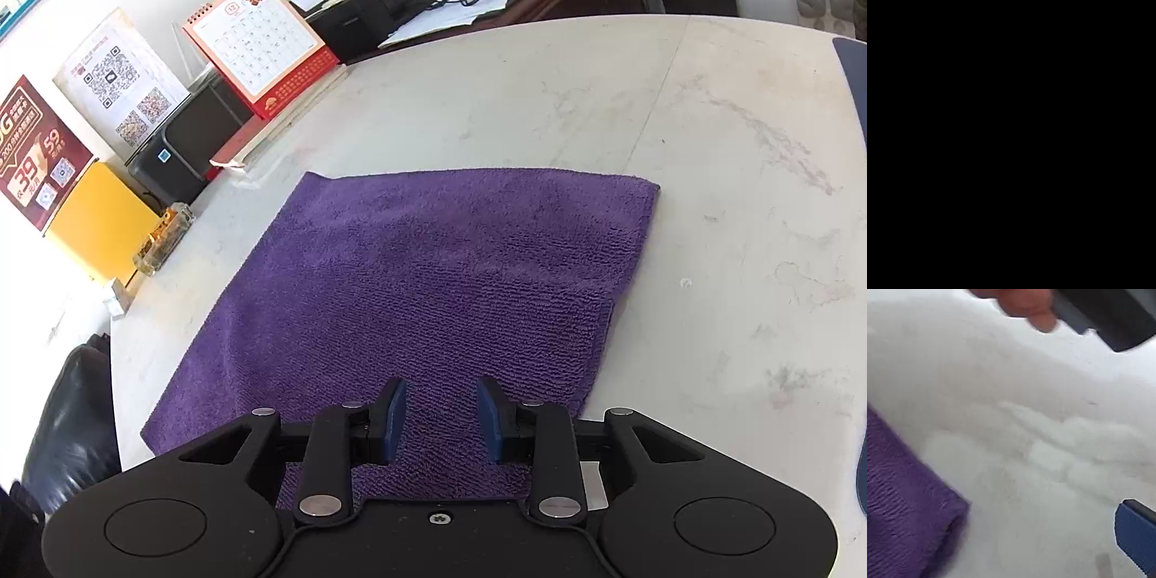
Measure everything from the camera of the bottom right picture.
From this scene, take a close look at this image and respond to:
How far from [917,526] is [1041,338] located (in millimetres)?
154

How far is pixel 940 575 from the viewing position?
0.145 metres

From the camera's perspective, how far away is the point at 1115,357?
269mm

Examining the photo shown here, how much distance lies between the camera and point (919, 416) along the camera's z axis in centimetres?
19.0

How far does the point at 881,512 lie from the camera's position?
0.149 metres

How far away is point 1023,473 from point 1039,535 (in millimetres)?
31

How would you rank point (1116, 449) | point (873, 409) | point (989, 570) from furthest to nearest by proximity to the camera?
1. point (1116, 449)
2. point (873, 409)
3. point (989, 570)

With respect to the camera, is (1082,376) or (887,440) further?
(1082,376)

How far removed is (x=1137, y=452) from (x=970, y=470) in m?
0.095

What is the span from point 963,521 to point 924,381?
0.080 metres

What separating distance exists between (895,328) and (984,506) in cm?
12.0

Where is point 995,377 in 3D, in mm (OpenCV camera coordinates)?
(-8, -30, 222)

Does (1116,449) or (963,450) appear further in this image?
(1116,449)

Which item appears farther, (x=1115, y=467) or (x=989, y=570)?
(x=1115, y=467)

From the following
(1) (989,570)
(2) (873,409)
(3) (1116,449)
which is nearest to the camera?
(1) (989,570)

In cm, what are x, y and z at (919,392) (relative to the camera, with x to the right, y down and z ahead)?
(-4.5, -2.0, 19.9)

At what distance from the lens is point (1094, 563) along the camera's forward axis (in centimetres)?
16.7

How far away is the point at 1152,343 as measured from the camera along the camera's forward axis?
29.8cm

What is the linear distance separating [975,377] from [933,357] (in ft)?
0.086

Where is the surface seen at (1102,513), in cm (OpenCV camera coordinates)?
(4.2, 3.7, 18.5)

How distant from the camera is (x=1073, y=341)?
0.267 metres

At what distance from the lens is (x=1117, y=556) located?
0.565 feet

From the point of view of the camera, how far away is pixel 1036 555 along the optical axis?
16.2 cm
